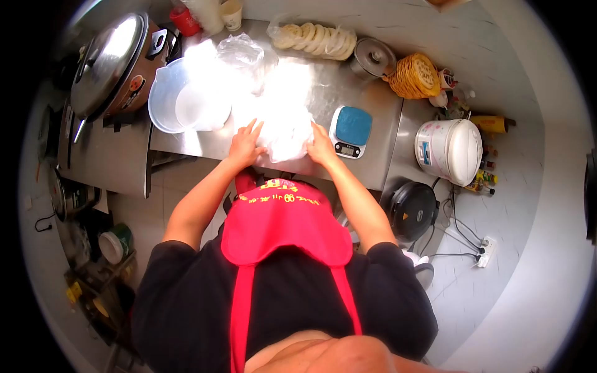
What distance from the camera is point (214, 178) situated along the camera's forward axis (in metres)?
0.421

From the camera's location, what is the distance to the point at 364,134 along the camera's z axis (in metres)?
0.670

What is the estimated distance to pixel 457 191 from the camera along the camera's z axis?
0.868 m

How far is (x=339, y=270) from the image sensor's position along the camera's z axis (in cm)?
24.0

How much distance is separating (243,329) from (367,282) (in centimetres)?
16.4

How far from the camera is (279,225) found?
1.004ft

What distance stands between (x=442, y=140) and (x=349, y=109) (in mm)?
380

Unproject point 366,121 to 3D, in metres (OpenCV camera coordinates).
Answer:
(0.219, -0.282, 0.660)

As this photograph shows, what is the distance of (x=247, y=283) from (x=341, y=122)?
0.605m

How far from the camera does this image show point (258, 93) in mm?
575

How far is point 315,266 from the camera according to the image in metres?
0.246

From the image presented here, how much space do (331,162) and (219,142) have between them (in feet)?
1.340

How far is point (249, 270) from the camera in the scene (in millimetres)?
216

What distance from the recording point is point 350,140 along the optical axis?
0.666 meters

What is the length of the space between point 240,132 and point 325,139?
0.834 ft

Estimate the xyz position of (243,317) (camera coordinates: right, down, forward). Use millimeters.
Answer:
(-68, 125, 161)

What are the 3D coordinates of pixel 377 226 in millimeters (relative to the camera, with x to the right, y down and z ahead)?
(157, 69, 412)
